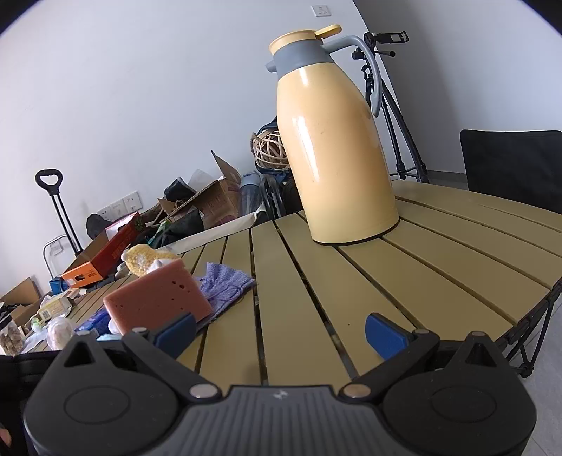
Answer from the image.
the yellow jug seen at [334, 140] depth from viewpoint:
298 millimetres
the spot at [150, 200] z-depth:
1099 millimetres
the spot at [481, 346] range from camera:
68 millimetres
closer to camera (the spot at [97, 355] vs the spot at [237, 100]):
the spot at [97, 355]
line length the yellow jug seen at [334, 140] to the spot at [237, 100]:
954 millimetres
